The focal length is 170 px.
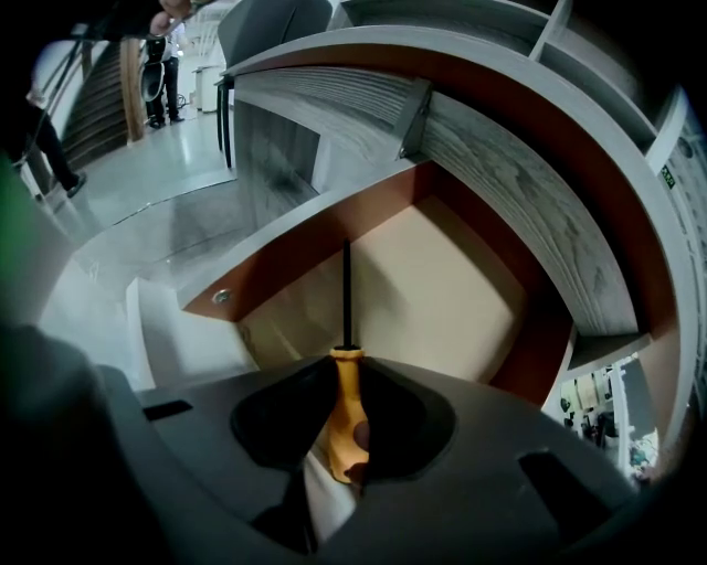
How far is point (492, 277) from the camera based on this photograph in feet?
0.46

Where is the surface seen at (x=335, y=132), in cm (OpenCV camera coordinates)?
(-1.6, -14.2, 13.1)

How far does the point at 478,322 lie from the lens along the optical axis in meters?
0.12

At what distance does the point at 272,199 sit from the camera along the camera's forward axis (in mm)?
708

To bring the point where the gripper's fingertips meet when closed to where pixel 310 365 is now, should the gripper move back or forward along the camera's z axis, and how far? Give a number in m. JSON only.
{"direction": "back", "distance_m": 0.021}

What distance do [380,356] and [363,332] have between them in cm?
2.2

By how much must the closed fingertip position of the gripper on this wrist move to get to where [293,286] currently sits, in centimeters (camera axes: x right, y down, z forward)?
(-4.1, -4.7, 2.7)

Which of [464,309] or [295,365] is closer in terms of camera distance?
[295,365]

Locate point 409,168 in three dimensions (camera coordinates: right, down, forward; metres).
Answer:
(0.043, -0.082, 0.106)

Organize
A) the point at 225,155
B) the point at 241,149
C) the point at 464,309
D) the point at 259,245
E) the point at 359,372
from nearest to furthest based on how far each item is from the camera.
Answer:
the point at 259,245 → the point at 359,372 → the point at 464,309 → the point at 241,149 → the point at 225,155

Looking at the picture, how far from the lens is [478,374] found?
10.9 centimetres

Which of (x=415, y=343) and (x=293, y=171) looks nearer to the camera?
(x=415, y=343)

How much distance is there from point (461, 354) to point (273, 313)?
158mm

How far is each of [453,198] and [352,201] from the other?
0.13 m

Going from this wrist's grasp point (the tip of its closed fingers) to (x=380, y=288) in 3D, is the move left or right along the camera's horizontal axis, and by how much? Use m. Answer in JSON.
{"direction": "right", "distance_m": 0.031}

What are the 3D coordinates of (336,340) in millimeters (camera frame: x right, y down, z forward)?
(-11, 47, 122)

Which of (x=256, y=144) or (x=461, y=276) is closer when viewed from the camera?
(x=461, y=276)

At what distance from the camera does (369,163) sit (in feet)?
0.41

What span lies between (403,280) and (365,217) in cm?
6.1

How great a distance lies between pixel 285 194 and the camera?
2.123 ft

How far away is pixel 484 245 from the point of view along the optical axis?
0.15 meters

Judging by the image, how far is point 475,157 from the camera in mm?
80

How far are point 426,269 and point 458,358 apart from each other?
80mm

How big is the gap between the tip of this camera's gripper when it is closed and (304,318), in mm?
42

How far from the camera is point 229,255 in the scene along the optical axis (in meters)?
0.08

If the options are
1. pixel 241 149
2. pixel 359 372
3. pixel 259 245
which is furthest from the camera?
pixel 241 149

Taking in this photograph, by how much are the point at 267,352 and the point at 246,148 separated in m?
0.70
